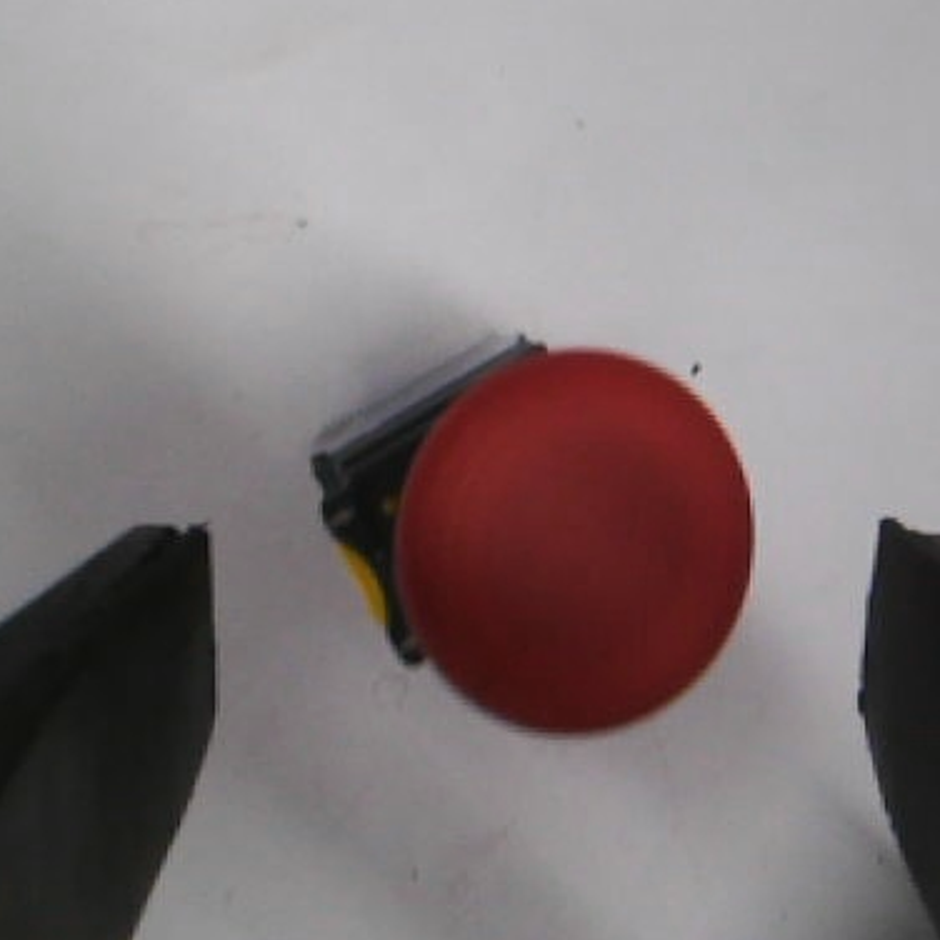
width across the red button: 0.04 metres.
